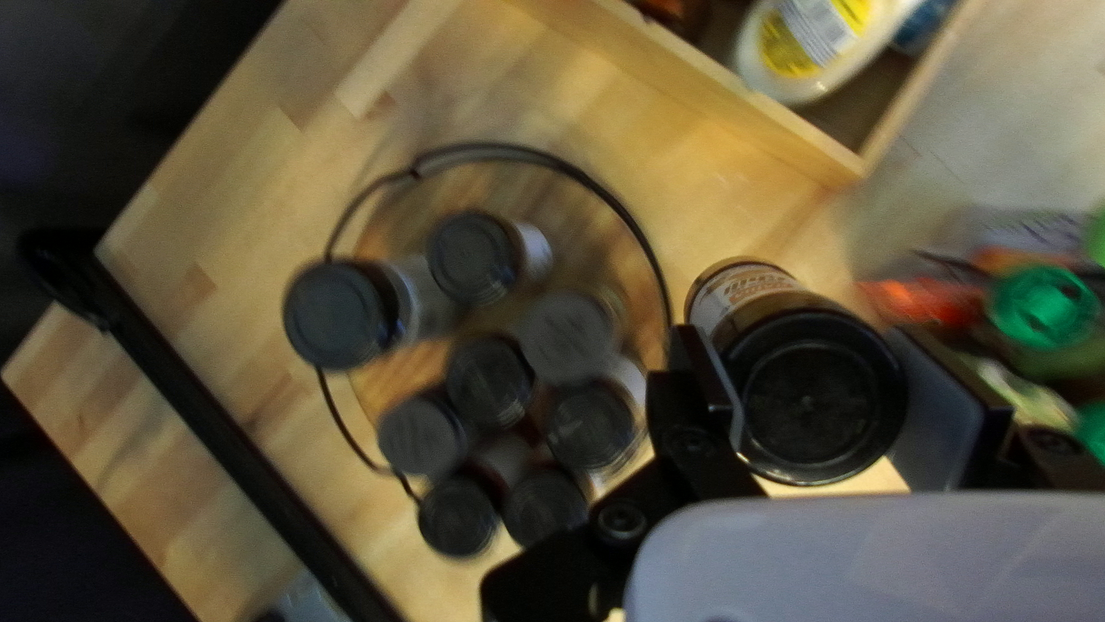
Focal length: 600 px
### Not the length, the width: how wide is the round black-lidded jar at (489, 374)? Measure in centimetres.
Best guess: 4.3 cm.

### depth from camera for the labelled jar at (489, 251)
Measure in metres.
I'd estimate 0.292 m.

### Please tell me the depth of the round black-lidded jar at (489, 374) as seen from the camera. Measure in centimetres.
Its depth is about 29.6 cm.

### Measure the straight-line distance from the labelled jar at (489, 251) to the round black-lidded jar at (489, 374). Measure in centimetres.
Somewhere around 6.0 cm.

